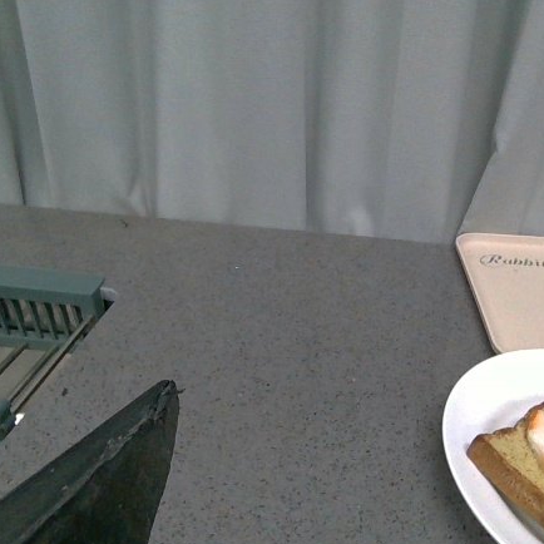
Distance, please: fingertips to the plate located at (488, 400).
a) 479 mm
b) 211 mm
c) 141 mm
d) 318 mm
d
